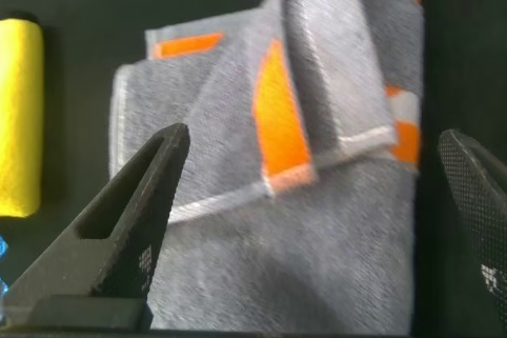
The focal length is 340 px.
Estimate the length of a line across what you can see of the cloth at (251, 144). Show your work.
Physical span ≈ 14.5 cm
Edges: (110, 142), (418, 147)
Span in the image = √((418 - 110)² + (147 - 142)²) = 308 px
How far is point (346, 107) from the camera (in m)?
0.135
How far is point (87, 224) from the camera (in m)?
0.073
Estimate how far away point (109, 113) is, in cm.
23.8
